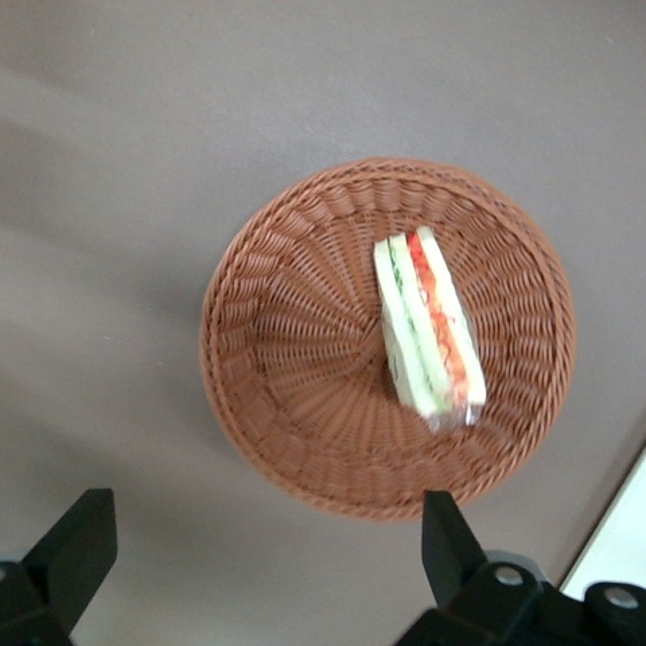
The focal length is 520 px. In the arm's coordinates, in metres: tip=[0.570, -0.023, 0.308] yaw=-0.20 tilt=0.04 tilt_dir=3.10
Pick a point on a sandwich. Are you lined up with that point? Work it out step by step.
Sandwich: at (428, 327)
Going straight down, the gripper lands at: (309, 332)
Offset right in the picture: about 0.086 m
Offset up in the picture: about 0.017 m
Picture right, in the arm's axes = (cos(yaw), sin(yaw)) = (cos(-0.20), sin(-0.20)) = (0.980, -0.199)
Picture up, in the arm's axes = (-sin(yaw), cos(yaw)) = (0.199, 0.980)
Move = offset right * picture right + offset up * picture up = 0.086 * (0.980, -0.199) + 0.017 * (0.199, 0.980) = (0.088, 0.000) m
New position = tip + move = (0.570, -0.023) + (0.088, 0.000) = (0.658, -0.023) m
Length of the move = sqrt(0.088^2 + 0.000^2) = 0.088 m
Lined up (within 0.02 m)? 0.088 >= 0.02, so no
